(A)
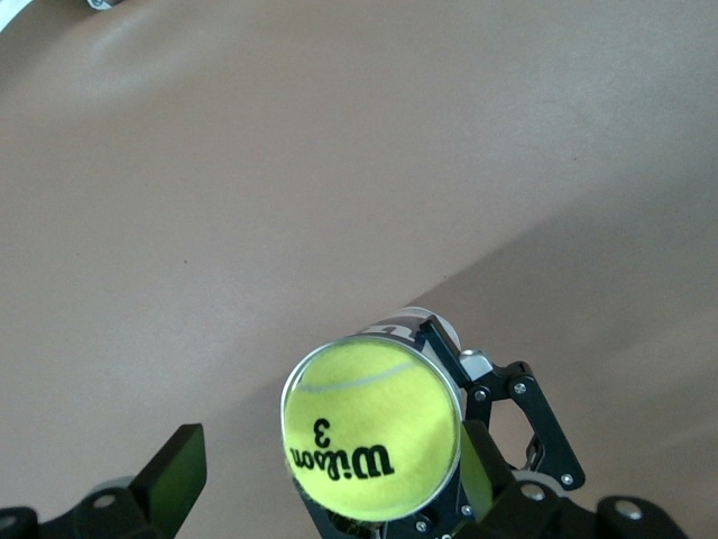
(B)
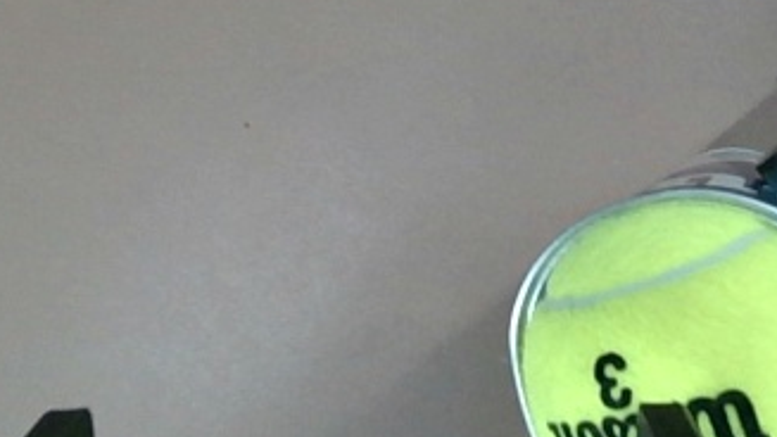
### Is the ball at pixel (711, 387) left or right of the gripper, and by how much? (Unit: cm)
6.9 cm to the right

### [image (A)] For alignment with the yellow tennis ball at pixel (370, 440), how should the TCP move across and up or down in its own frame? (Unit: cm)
1.4 cm to the right and 0.4 cm down

